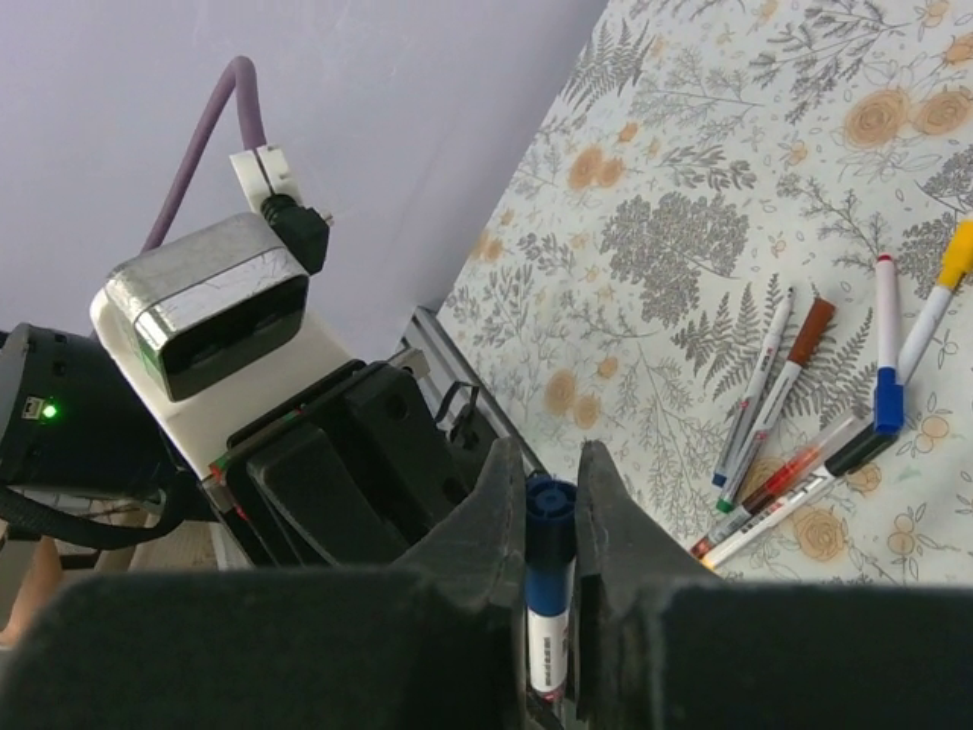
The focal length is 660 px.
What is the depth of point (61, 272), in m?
0.62
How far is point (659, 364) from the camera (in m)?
0.48
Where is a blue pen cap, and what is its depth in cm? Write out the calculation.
Position in the image: (887, 414)
Edge pixels: (888, 368), (888, 434)
Span in the image = 434 - 368 = 66 px
True span ≈ 3.5 cm
Depth = focal length * true span / span in the image = 660 * 3.5 / 66 = 35.0 cm
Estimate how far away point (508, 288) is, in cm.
66.4
